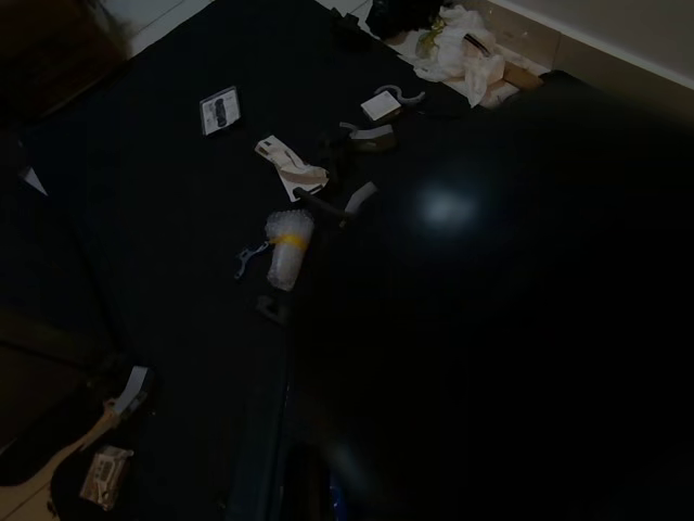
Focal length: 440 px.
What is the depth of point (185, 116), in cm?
112.9
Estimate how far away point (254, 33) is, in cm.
122.1
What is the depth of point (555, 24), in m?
0.852
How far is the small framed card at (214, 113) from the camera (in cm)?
111.0
